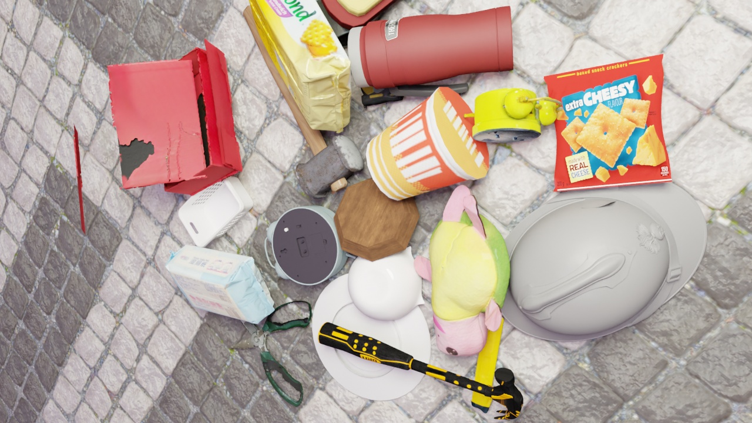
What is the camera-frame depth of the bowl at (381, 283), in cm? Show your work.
Edge pixels: (349, 294), (421, 279)
Actual span parallel to the image plane ≈ 10.8 cm
Span in pixels = √((421 − 349)² + (294 − 279)²) = 74 px
Focal length ≈ 540 px
Depth = focal length × actual span ÷ span in pixels = 540 × 10.8 ÷ 74 = 78.8 cm
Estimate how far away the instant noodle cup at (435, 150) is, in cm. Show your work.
Edge pixels: (368, 169), (473, 120)
Actual span parallel to the image plane ≈ 15.2 cm
Span in pixels = √((473 − 368)² + (169 − 120)²) = 116 px
Depth = focal length × actual span ÷ span in pixels = 540 × 15.2 ÷ 116 = 70.8 cm
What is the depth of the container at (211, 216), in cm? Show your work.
Edge pixels: (186, 230), (246, 190)
Actual span parallel to the image plane ≈ 12.3 cm
Span in pixels = √((246 − 186)² + (230 − 190)²) = 72 px
Depth = focal length × actual span ÷ span in pixels = 540 × 12.3 ÷ 72 = 92.2 cm
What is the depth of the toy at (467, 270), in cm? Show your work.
Edge pixels: (444, 207), (484, 346)
Actual span parallel to the image plane ≈ 18.7 cm
Span in pixels = √((484 − 444)² + (346 − 207)²) = 145 px
Depth = focal length × actual span ÷ span in pixels = 540 × 18.7 ÷ 145 = 69.6 cm
